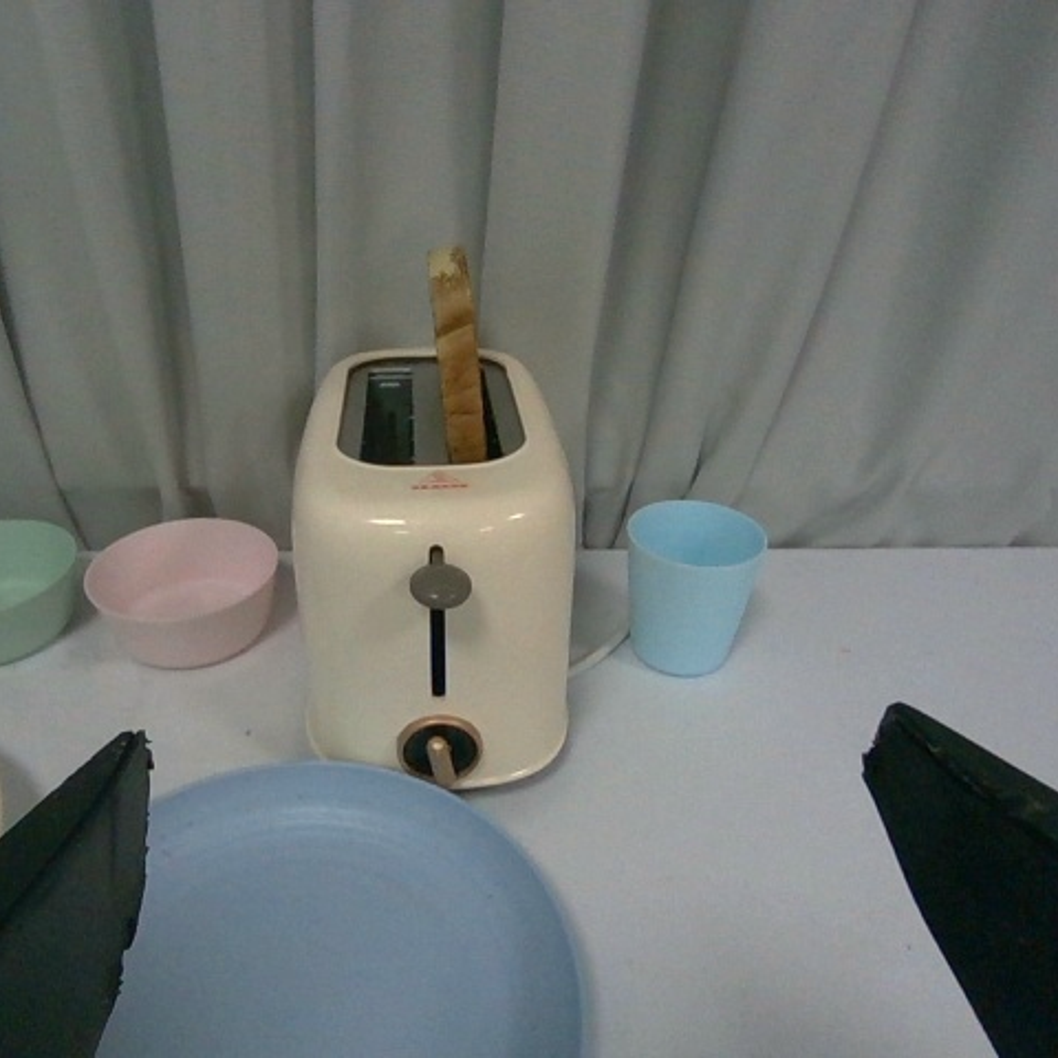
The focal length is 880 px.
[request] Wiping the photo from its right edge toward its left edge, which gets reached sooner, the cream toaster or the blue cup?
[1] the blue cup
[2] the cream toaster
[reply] 1
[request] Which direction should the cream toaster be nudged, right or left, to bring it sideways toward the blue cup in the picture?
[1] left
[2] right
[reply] 2
